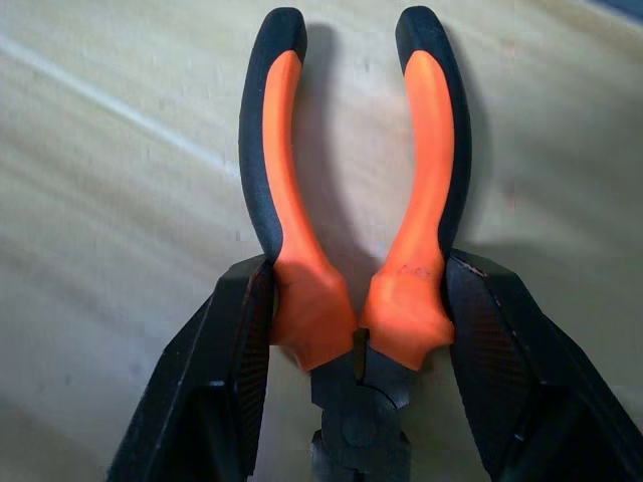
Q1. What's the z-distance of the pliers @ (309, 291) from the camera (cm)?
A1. 8.7 centimeters

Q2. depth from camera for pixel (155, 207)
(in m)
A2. 0.108 meters

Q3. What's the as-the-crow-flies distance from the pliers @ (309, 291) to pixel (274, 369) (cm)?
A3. 2.3 centimeters

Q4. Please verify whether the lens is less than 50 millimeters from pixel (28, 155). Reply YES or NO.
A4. NO

